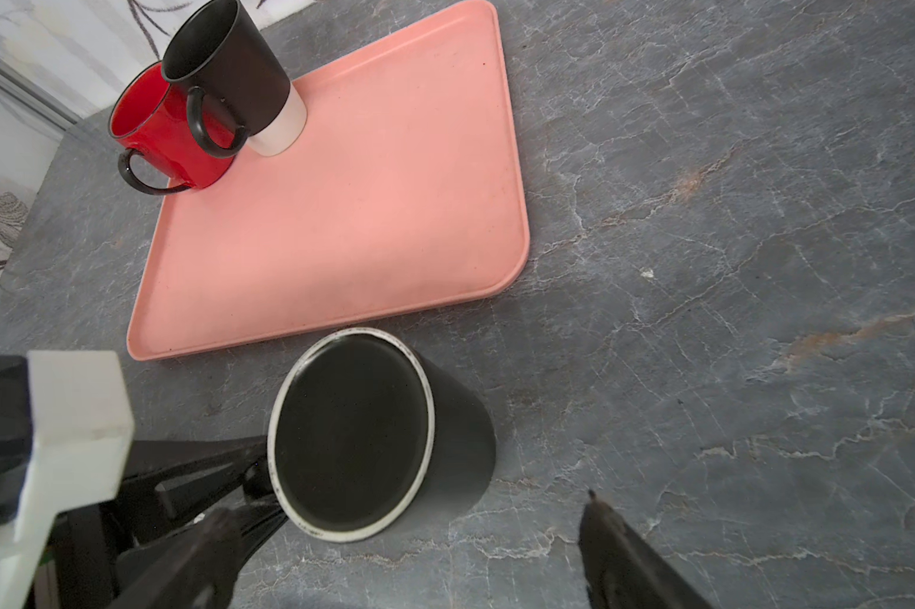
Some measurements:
The black mug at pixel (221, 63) lands on which side, right or left, if the image is flipped side-to-side? right
In the camera image, which side of the black mug, left or right, is the one farther from the gripper? left
